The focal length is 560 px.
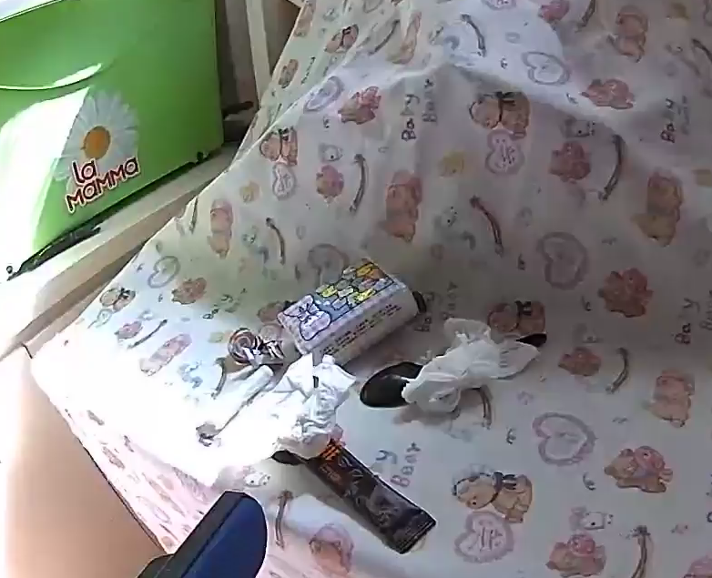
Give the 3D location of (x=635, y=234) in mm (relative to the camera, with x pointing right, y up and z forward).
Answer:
(160, 34, 296)

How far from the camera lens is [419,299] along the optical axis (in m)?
0.368

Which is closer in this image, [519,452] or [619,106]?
[519,452]

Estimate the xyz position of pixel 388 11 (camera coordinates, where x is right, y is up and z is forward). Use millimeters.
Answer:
(15, 230, 426)

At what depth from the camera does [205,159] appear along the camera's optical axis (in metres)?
0.707

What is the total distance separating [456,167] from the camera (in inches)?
13.59

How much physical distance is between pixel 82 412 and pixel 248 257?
17.8cm

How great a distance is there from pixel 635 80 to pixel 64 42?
20.48 inches

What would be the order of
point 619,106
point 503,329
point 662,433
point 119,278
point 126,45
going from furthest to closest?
point 126,45, point 119,278, point 503,329, point 619,106, point 662,433

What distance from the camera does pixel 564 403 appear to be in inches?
11.17

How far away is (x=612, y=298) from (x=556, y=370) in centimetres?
5.9

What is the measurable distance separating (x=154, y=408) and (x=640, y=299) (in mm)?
314

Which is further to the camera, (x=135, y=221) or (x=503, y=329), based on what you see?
(x=135, y=221)

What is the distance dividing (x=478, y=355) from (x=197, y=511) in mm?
200

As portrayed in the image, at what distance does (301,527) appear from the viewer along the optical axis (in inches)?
9.79

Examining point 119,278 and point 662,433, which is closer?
point 662,433

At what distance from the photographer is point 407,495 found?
253 millimetres

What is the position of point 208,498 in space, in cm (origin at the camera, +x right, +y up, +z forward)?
(-8.7, -11.2, 29.1)

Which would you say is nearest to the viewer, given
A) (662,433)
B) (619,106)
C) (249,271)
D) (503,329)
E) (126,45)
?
(662,433)

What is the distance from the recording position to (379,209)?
379 mm

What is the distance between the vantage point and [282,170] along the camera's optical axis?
41.3 cm

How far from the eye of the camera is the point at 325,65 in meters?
0.462

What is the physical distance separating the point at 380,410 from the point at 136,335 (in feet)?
0.735
